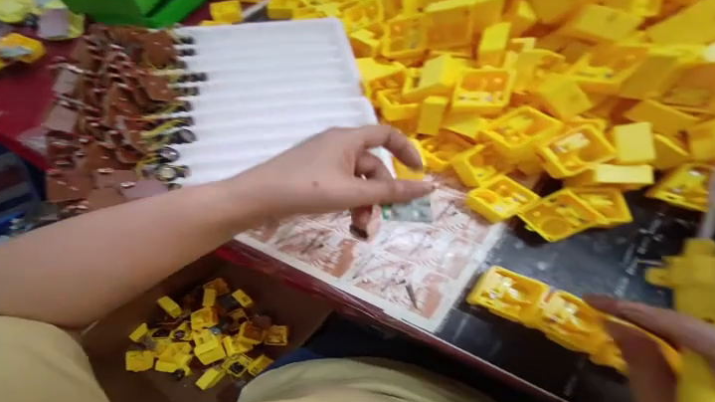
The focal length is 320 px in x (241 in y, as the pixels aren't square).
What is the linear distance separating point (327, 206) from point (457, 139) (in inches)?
9.67

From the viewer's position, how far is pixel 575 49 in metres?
0.373

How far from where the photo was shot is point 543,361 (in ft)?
0.845

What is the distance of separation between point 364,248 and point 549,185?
0.667 ft

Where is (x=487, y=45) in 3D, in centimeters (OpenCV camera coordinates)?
(11.7, -19.0, 35.6)

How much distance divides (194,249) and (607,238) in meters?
0.357

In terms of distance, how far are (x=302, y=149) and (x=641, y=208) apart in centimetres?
34.6

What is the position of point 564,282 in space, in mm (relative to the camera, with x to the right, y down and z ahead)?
(177, 97, 298)

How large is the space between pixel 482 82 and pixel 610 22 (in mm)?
110

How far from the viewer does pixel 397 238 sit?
31.1 centimetres

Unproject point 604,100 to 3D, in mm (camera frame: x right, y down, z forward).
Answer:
(223, -118, 359)

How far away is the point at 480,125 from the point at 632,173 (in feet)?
0.440

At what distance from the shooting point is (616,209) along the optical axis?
0.328m

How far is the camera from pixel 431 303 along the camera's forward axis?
0.903 feet

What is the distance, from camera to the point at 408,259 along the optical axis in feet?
0.984

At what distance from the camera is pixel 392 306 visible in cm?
27.1

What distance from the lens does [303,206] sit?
176mm

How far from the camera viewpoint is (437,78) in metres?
0.342
